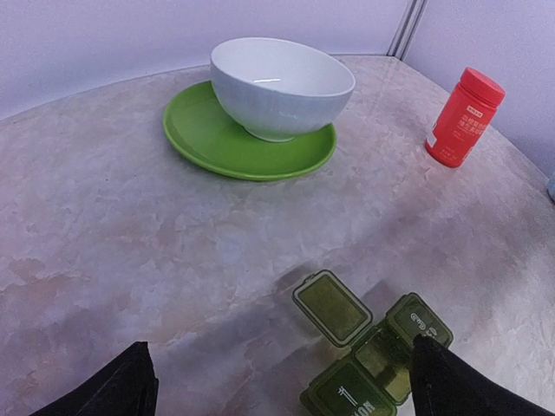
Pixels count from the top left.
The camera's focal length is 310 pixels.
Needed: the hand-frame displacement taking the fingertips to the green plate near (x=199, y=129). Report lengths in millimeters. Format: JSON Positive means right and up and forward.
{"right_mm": -66, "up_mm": 38, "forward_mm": 189}

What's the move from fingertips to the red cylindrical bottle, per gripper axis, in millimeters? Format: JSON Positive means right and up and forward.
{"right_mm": 196, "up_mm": 75, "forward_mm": 209}

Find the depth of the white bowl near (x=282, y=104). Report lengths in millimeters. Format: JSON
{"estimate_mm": 198}

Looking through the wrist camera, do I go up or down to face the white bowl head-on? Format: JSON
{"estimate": "up"}

